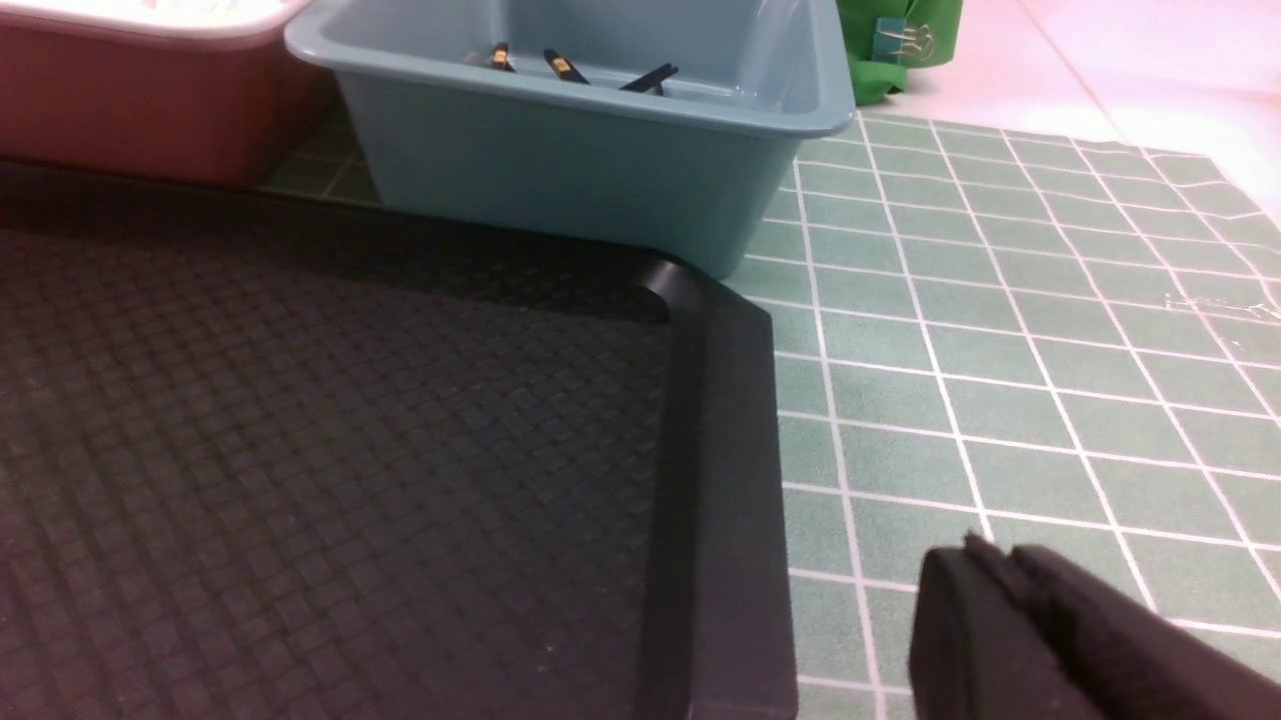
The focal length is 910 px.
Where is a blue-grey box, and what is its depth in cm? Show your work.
Position in the image: (601, 170)
Endpoints: (357, 139), (817, 139)
Span in pixels = 817 - 357 = 460 px
True span: about 19.1 cm
Distance from the camera = focal length * true span / span in pixels = 910 * 19.1 / 460 = 37.8 cm
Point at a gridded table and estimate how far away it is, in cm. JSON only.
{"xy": [1050, 350], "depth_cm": 41.7}
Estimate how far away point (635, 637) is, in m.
0.264
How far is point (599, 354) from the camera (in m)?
0.368
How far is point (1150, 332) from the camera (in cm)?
43.8
